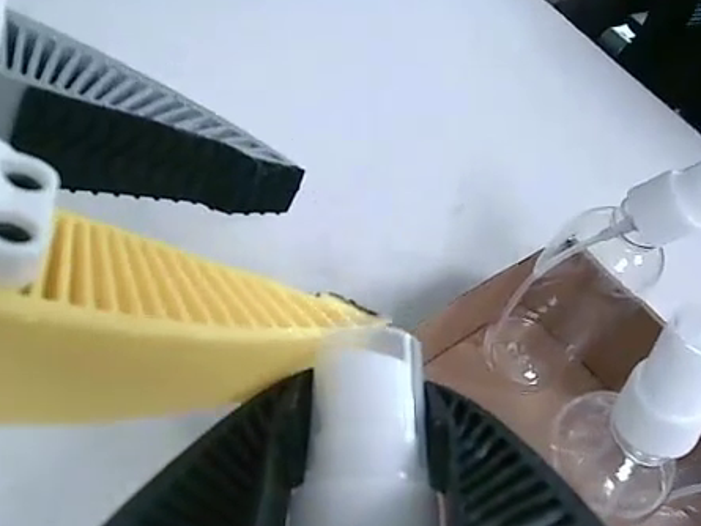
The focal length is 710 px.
Less than 30cm from the camera: is that where pixel (163,41) is?
[A] No
[B] Yes
Answer: A
For this photo, is pixel (353,123) or pixel (698,211) closer to the camera?
[A] pixel (353,123)
[B] pixel (698,211)
Answer: B
distance from camera to pixel (309,227)?
[A] 36cm
[B] 70cm
Answer: A
